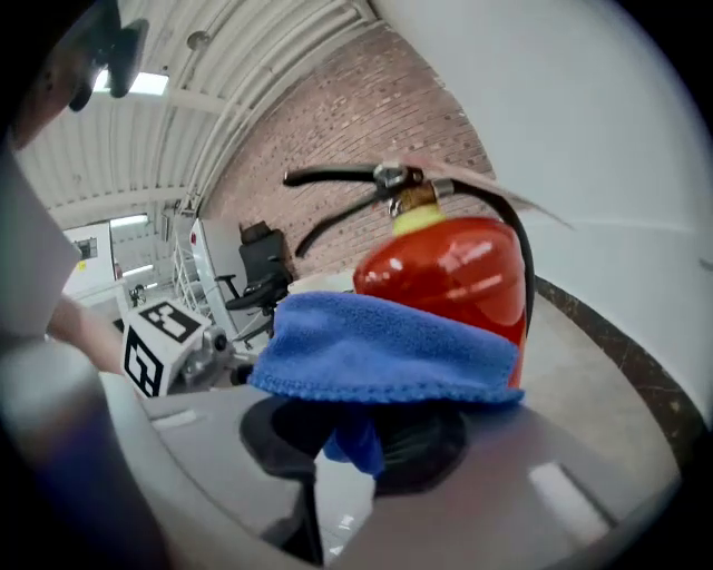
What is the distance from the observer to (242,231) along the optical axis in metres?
1.99

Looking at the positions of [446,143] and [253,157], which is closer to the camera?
[446,143]

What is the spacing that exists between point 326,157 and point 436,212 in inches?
60.55

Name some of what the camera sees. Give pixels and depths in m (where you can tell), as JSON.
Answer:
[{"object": "cloth", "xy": [384, 345]}, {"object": "red cylinder", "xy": [450, 272], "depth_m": 0.078}]

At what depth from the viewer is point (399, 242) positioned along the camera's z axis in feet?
0.31

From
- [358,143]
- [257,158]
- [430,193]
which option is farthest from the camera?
[257,158]

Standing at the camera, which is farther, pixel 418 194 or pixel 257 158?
pixel 257 158

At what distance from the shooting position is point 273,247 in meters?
1.57

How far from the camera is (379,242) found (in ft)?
4.06

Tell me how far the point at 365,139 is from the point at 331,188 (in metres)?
0.47

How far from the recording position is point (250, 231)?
1.57 m

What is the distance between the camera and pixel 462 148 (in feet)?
2.60

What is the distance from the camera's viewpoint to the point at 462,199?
2.963ft

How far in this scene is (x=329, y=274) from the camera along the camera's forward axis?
60.29 inches

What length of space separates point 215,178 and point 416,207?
11.546 ft

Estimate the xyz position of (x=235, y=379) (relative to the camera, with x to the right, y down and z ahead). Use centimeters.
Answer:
(-11.8, 8.9, 12.8)

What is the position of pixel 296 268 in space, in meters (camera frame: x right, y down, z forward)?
(-0.652, -0.178, 1.708)
